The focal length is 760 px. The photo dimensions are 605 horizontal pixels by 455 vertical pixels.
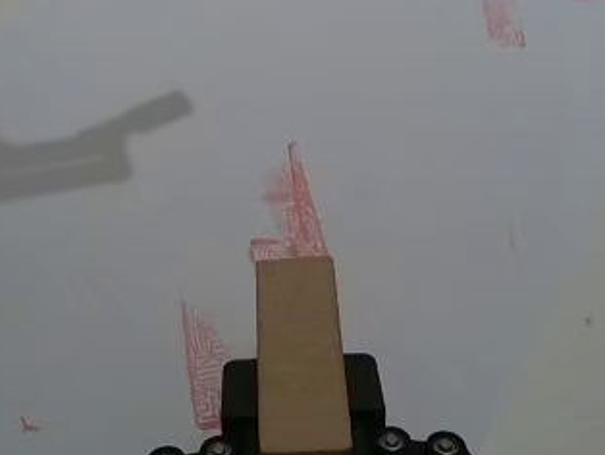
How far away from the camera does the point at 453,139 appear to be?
0.25 meters

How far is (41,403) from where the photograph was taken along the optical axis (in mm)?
192

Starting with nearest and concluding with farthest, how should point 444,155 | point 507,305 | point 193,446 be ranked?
point 193,446 < point 507,305 < point 444,155

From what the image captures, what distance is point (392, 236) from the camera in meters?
0.23

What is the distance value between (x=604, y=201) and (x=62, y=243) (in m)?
0.17

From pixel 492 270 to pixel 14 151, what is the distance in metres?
0.15

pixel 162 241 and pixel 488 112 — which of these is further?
pixel 488 112

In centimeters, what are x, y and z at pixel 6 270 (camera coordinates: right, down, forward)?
(-8.3, 1.2, 21.2)

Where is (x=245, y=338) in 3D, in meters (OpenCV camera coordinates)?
(-0.015, 0.029, 0.205)

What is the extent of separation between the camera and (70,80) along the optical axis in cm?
25.3

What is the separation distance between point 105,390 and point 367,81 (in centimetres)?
13.4

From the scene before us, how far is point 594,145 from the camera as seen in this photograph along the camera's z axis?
0.25m

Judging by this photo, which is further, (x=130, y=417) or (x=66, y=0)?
(x=66, y=0)

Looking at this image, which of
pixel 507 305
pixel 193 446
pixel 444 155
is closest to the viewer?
pixel 193 446

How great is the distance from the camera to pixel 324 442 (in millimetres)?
151

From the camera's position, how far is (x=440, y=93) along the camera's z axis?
259 millimetres

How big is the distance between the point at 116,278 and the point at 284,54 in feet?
0.34

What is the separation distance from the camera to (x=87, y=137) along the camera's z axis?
24.0 centimetres

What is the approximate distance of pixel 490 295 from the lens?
21.7 cm

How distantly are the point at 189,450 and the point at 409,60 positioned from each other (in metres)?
0.15

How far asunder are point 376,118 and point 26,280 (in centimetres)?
12.1

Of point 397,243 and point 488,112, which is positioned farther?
point 488,112

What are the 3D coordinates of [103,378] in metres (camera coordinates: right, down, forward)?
(-0.051, 0.039, 0.196)
